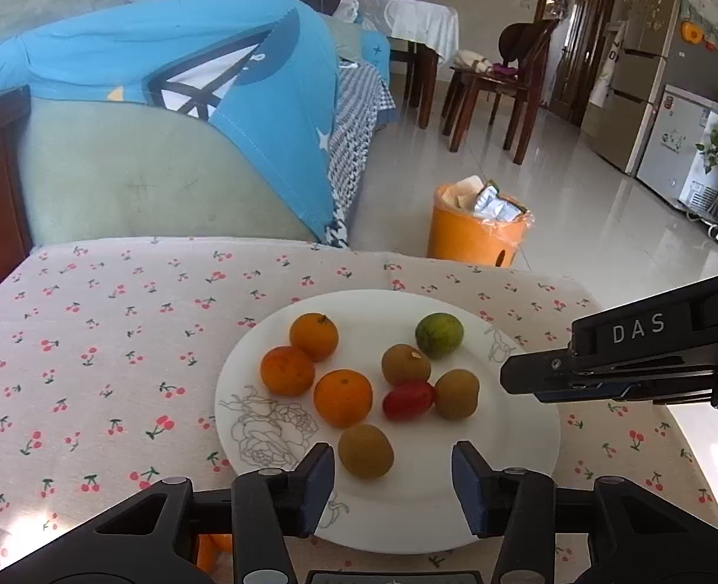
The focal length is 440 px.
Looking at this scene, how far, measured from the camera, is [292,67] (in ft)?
1.031

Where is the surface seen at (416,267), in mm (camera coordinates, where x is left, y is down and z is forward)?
(-52, -23, 400)

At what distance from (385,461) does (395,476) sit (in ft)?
0.055

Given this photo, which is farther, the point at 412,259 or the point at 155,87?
the point at 412,259

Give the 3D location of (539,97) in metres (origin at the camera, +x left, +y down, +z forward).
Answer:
(-0.878, -1.011, 1.944)

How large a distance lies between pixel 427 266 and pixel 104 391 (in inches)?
11.49

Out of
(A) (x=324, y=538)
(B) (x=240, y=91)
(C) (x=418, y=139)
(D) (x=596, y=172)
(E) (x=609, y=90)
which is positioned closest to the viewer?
(A) (x=324, y=538)

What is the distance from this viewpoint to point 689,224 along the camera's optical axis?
199.9 cm

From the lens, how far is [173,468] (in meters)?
0.206

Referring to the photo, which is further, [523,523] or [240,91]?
[240,91]

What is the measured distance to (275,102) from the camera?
0.327 metres

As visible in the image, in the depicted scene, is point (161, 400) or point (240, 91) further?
point (240, 91)

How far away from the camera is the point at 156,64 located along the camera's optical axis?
301 millimetres

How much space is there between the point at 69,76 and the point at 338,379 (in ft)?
1.179

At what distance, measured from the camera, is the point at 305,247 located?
392mm

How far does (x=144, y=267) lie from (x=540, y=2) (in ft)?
16.274

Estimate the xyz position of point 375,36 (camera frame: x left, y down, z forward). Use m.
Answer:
(-0.046, -1.122, 1.694)

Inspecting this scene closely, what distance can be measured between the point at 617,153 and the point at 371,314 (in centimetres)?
317.2

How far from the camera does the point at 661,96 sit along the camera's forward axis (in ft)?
7.186

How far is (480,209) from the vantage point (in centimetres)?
78.7

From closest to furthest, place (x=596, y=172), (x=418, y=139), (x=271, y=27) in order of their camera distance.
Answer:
(x=271, y=27), (x=418, y=139), (x=596, y=172)

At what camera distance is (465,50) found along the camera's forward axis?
6.707 ft

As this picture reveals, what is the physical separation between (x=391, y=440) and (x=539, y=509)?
0.164 meters
